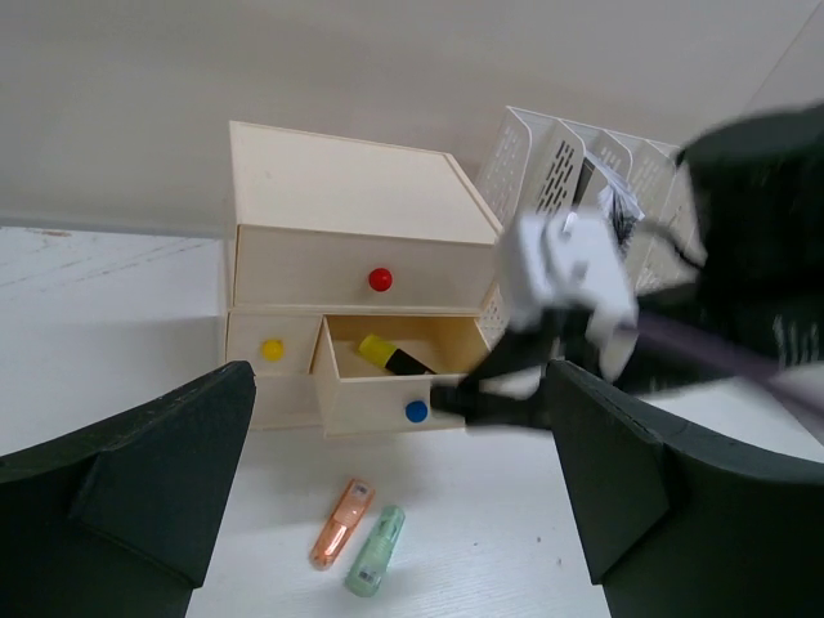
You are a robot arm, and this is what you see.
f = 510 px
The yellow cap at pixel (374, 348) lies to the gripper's left.
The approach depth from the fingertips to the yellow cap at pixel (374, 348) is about 0.20 m.
